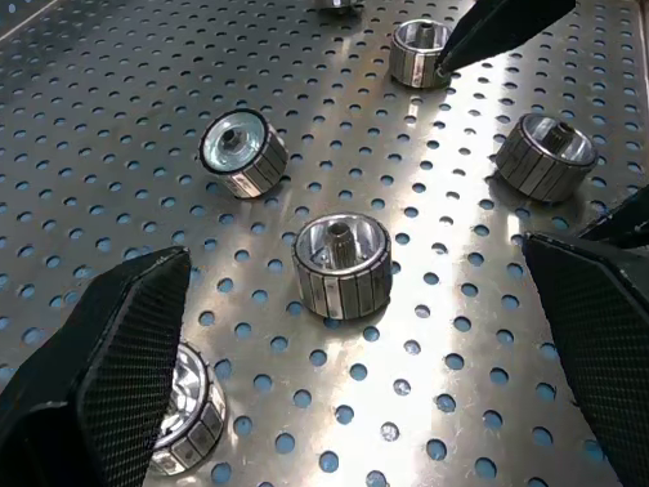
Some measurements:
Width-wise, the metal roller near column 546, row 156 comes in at 3.6 cm.
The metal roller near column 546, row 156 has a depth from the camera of 21.2 cm.
